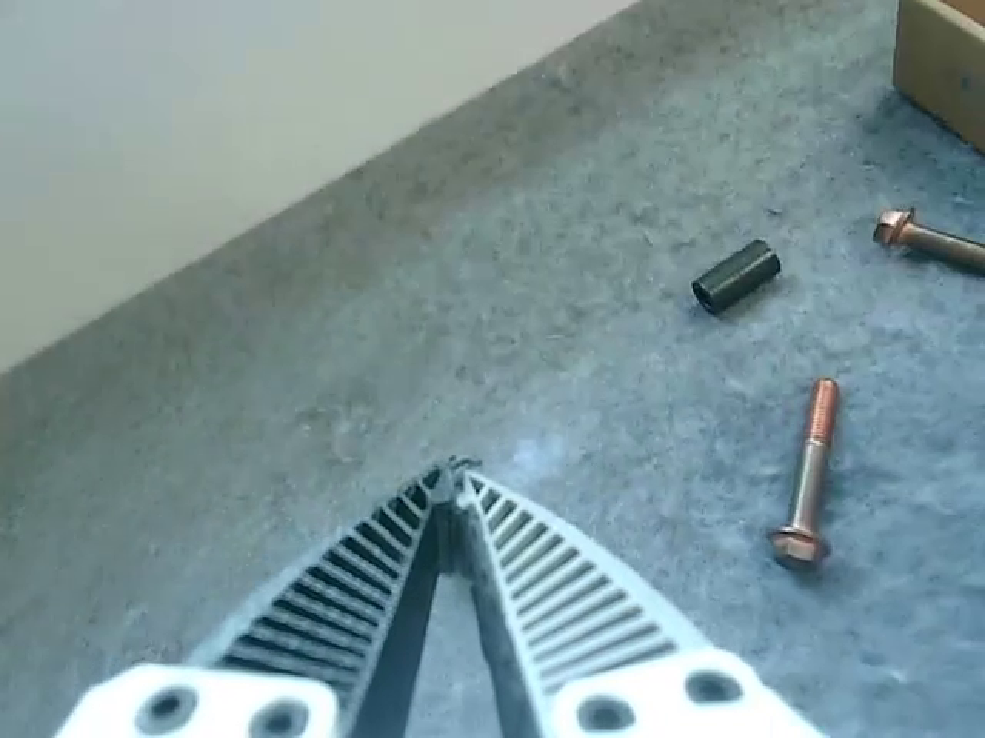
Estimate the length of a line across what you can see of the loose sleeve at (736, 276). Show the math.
True size ≈ 1.8 cm
Edges: (725, 258), (748, 293)
Size in the image = √((748 − 725)² + (293 − 258)²) = 42 px
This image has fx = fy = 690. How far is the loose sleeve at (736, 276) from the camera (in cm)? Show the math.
Distance from the camera = focal length × true size ÷ size in the image = 690 × 1.8 ÷ 42 = 29.6 cm
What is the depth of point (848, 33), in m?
0.368
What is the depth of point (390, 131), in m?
0.468
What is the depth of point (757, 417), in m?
0.276
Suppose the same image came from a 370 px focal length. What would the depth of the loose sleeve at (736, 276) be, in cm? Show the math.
Distance from the camera = focal length × true size ÷ size in the image = 370 × 1.8 ÷ 42 = 15.9 cm
